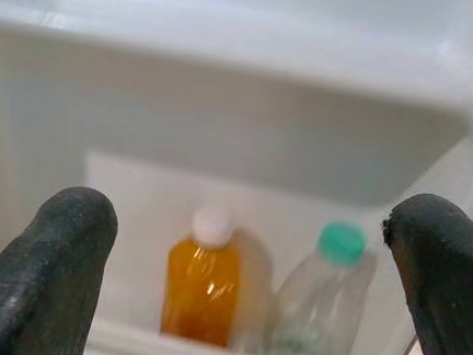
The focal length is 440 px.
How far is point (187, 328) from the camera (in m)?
0.34
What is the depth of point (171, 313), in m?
0.34
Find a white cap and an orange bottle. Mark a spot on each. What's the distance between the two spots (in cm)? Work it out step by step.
White cap: pixel (211, 226), depth: about 30.9 cm
Orange bottle: pixel (202, 293), depth: about 32.5 cm
Gap across the image: about 5.1 cm
Depth gap = 32.5 - 30.9 = 1.6 cm
Total distance = sqrt(gap across the image^2 + depth gap^2) = sqrt(5.1^2 + 1.6^2) = 5.3 cm
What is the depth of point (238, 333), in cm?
36.3
